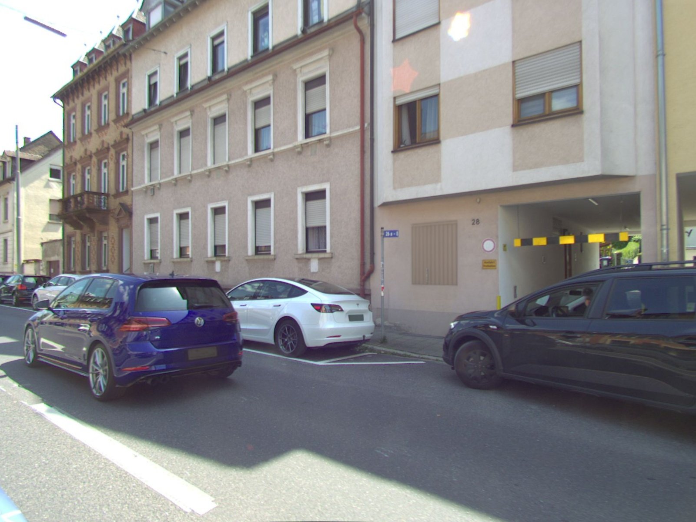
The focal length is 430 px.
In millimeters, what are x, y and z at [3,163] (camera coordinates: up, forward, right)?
(7812, 34170, -28511)

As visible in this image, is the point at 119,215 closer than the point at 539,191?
No

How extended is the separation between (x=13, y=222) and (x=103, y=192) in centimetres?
1544

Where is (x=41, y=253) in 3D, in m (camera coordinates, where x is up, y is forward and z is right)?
(0.57, 32.91, -24.30)

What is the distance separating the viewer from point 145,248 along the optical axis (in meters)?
18.9

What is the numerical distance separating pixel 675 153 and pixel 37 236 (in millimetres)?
39072

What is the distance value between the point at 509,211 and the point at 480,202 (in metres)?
0.76

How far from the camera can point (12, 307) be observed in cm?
1809

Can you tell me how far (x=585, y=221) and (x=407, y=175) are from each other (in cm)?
905

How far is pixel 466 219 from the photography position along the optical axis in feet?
32.6

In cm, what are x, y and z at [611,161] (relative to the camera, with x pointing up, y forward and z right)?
(171, 795, 462)

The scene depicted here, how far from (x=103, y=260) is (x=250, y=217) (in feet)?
40.9

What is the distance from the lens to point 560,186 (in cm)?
881

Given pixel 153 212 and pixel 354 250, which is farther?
pixel 153 212

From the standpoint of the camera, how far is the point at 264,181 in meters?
14.1

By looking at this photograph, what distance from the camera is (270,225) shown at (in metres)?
14.2

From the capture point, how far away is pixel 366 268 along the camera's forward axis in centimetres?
1154

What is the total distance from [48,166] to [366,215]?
110ft

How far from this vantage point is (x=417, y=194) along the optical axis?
10103 mm

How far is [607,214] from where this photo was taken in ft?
46.2

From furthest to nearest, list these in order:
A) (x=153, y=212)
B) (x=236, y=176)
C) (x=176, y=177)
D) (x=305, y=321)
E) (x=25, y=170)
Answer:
(x=25, y=170) → (x=153, y=212) → (x=176, y=177) → (x=236, y=176) → (x=305, y=321)

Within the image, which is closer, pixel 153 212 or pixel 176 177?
pixel 176 177

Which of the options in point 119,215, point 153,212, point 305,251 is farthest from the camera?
point 119,215
